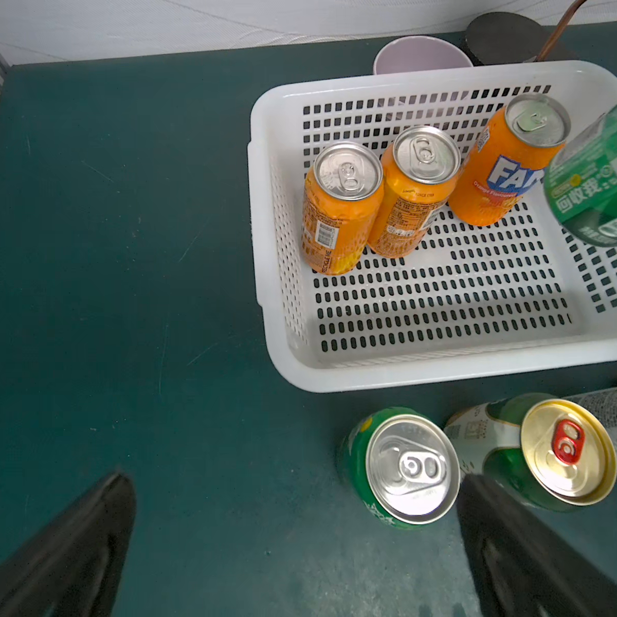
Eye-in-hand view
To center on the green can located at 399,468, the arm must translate right.
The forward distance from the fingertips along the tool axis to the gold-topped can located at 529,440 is 0.09 m.
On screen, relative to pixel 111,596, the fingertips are higher.
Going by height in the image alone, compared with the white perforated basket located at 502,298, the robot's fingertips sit lower.
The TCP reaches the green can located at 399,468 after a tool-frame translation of 0.06 m to the right, 0.08 m down and 0.07 m forward.
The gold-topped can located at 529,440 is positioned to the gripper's right.
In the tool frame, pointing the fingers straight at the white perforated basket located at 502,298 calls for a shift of 0.21 m to the right and 0.07 m down.
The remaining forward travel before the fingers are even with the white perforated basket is 0.25 m.
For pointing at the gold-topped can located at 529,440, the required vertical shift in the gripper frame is down.
